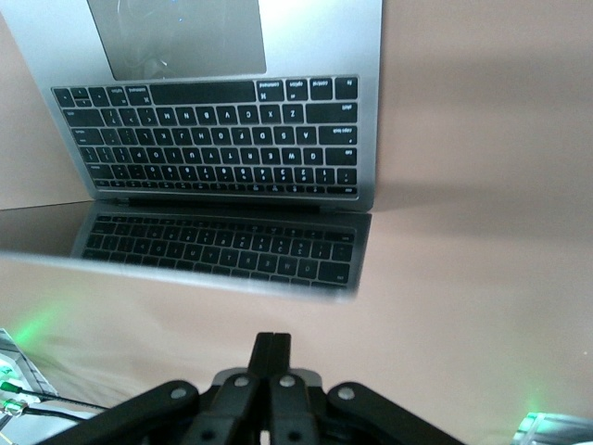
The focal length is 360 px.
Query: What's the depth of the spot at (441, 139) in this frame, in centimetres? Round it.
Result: 28 centimetres
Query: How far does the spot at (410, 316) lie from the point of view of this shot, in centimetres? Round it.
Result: 40 centimetres
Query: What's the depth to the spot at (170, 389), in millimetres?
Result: 109 millimetres
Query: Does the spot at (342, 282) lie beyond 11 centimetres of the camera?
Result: yes
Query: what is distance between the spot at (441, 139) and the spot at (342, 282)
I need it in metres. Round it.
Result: 0.14 metres
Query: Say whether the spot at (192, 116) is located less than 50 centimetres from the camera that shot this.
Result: yes
